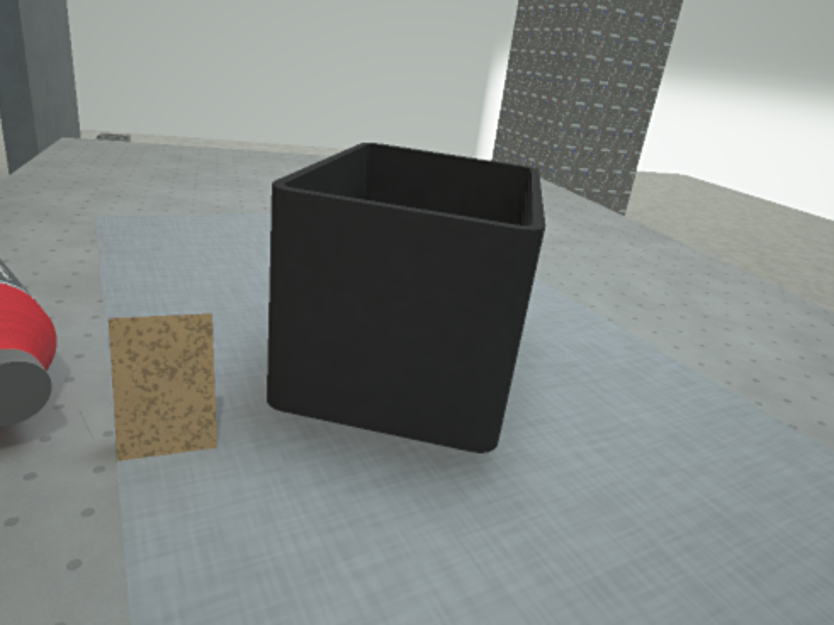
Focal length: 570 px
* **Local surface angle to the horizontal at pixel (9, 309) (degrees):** 39
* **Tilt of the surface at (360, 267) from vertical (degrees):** 0
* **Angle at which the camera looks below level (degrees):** 24
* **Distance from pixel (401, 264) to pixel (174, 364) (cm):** 11.1
